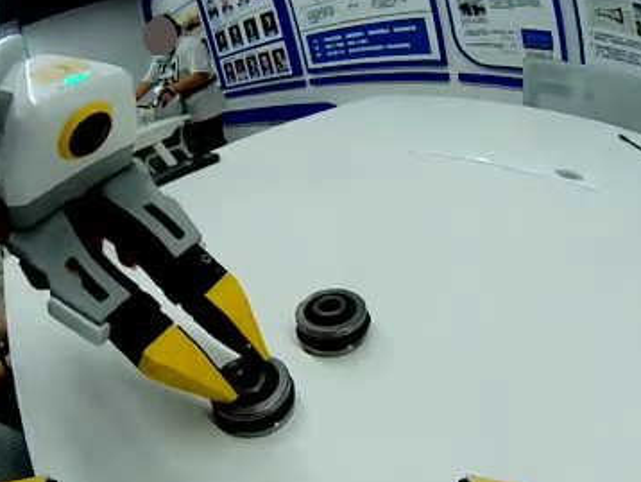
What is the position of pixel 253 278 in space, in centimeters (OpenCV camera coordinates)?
(-5.3, 3.0, 29.6)

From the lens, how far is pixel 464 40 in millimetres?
1928

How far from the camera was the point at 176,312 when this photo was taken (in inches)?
10.66

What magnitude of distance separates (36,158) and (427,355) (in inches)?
8.28

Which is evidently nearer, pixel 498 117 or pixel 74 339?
pixel 74 339

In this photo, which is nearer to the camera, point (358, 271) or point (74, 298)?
point (74, 298)

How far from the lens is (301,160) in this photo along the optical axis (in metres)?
0.598

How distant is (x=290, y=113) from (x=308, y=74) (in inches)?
17.90

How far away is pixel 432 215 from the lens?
35.3 cm

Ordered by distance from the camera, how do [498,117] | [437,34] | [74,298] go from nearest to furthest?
[74,298], [498,117], [437,34]

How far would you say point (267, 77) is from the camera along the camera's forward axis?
3162mm

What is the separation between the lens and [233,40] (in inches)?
124.35

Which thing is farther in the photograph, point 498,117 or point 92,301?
point 498,117

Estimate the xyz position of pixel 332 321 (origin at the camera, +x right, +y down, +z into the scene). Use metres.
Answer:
(0.007, 0.044, 0.207)

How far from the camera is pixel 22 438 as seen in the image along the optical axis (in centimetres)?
17.4

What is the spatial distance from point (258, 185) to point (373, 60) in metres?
2.308

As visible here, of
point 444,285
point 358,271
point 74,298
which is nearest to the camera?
point 74,298

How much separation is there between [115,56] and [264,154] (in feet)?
14.359

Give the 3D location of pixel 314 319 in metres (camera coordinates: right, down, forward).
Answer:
(-0.003, 0.044, 0.211)

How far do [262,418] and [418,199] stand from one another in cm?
29.2

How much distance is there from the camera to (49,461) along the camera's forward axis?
0.489ft

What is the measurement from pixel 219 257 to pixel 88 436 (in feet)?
0.664

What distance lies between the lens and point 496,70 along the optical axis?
6.236ft
